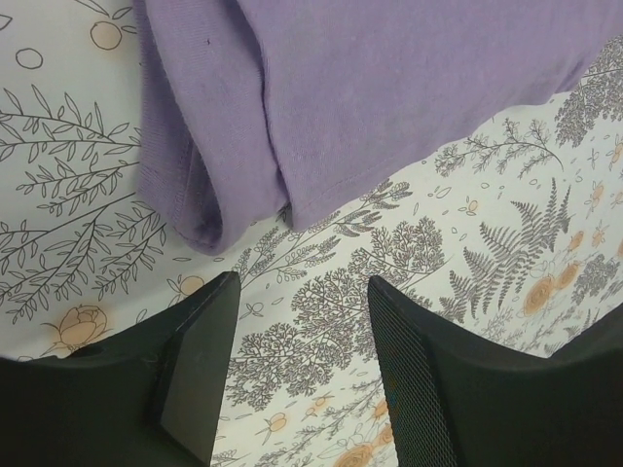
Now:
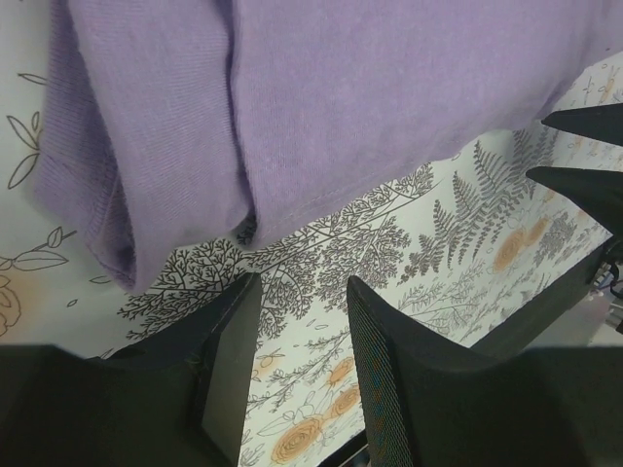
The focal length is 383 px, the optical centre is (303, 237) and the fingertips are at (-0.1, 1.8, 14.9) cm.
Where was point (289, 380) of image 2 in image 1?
[340, 415]
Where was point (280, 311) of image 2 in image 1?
[328, 365]
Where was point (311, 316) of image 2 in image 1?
[353, 367]
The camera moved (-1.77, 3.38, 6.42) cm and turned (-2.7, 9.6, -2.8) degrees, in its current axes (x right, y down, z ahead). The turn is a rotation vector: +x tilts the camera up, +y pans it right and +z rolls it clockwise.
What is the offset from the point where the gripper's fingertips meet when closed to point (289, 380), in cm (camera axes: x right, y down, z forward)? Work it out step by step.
In image 1: (340, 415)
Lens distortion: small
Corrected for the turn = (340, 415) rotated by (2.7, -9.6, 2.8) degrees = (267, 393)
Shift in x = 267 - 289 = -22 px
Pixels from centre = 267 - 303 = -36 px
Depth = (focal length * move right - pixels from centre * move ahead) / shift = (383 * (-1.77) - (-36) * 6.42) / (-22) = (-677.91 - (-231.12)) / (-22) = -446.79 / (-22) = 20.3 cm
Right of the camera = (x - centre x) * depth / focal length = (289 - 303) * 20.3 / 383 = -0.7 cm
Down from the camera = (y - centre y) * depth / focal length = (380 - 237) * 20.3 / 383 = 7.6 cm
From the fingertips = (right, down, depth) - fingertips = (-0.7, 7.6, 20.3) - (-0.1, 1.8, 14.9) = (-0.6, 5.8, 5.4) cm
Is that point where the fingertips would close? no
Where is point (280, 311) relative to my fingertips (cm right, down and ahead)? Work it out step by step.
In image 1: (328, 365)
Lens distortion: small
Corrected for the turn = (328, 365) rotated by (2.7, -9.6, 2.8) degrees = (258, 345)
Shift in y = 345 - 311 = 34 px
Pixels from centre = 345 - 237 = 108 px
Depth = (focal length * move down - pixels from centre * move ahead) / shift = (383 * 3.38 - 108 * 6.42) / 34 = (1294.54 - 693.36) / 34 = 601.18 / 34 = 17.7 cm
Right of the camera = (x - centre x) * depth / focal length = (280 - 303) * 17.7 / 383 = -1.1 cm
Down from the camera = (y - centre y) * depth / focal length = (311 - 237) * 17.7 / 383 = 3.4 cm
From the fingertips = (right, down, depth) - fingertips = (-1.1, 3.4, 17.7) - (-0.1, 1.8, 14.9) = (-1.0, 1.6, 2.8) cm
Is that point where the fingertips would close? no
